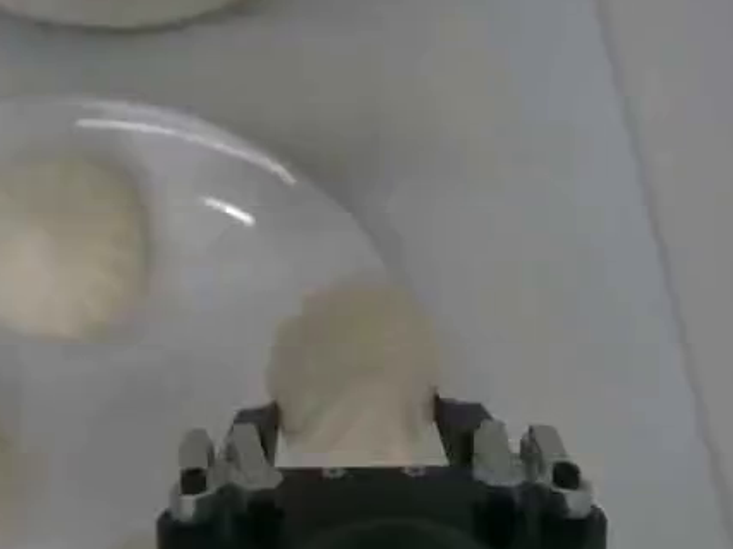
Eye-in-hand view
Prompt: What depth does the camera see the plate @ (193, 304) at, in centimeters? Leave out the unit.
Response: 26.4

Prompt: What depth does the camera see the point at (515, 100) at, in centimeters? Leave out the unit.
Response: 36.9

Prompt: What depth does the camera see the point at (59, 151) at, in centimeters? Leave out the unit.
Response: 24.2

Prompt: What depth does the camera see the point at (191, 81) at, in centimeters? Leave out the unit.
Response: 29.3

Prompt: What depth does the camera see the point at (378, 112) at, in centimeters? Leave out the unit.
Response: 33.0

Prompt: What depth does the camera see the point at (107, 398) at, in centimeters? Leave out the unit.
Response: 24.6

